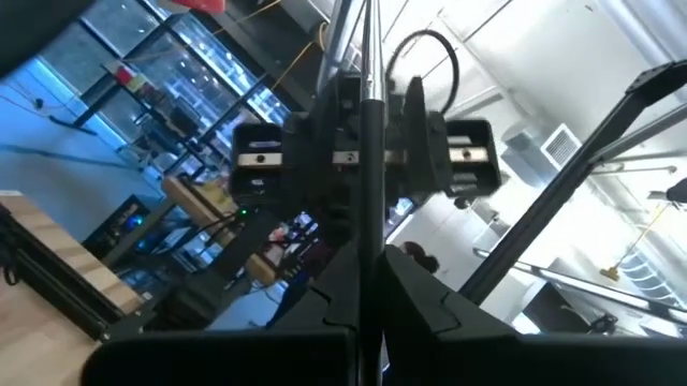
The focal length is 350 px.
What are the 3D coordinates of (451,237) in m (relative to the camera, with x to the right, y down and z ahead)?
(1.353, 0.528, 4.452)

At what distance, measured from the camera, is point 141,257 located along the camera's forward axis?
7.565 feet

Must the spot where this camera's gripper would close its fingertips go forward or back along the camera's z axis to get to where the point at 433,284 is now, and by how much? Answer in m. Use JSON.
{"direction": "back", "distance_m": 0.031}

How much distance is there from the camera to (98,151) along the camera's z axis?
397.4cm

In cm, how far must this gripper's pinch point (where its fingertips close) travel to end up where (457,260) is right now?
464.4

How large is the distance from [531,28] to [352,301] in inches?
117.26

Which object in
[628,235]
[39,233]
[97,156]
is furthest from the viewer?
[97,156]

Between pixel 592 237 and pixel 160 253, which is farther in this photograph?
pixel 592 237

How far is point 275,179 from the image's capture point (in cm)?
24.4

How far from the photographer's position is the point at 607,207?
2841mm

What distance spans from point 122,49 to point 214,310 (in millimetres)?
4629

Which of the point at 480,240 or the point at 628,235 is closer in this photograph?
the point at 628,235

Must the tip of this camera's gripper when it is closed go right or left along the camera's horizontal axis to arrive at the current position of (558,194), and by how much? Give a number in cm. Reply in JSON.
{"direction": "right", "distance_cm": 38.2}

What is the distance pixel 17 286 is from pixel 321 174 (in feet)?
1.866

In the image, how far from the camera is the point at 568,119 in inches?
104.25

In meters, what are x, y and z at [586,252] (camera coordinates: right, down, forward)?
(2.116, 0.494, 3.024)

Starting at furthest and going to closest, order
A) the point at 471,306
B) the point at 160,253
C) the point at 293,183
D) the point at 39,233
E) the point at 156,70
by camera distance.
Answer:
the point at 156,70, the point at 160,253, the point at 39,233, the point at 293,183, the point at 471,306

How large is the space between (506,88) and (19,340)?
3.343 m

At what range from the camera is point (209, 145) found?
4.108 metres

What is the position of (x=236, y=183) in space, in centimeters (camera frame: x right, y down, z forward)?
(-7.6, -0.9, 24.1)

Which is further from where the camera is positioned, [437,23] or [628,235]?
[437,23]

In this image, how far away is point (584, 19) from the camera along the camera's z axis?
2101 millimetres

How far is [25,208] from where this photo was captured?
673mm

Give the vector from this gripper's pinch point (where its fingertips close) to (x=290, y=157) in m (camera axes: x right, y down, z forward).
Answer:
(-0.047, -0.045, 0.123)

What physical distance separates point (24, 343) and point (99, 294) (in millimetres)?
155

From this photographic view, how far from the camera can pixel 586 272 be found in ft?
10.537

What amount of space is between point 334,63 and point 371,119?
3.514 metres
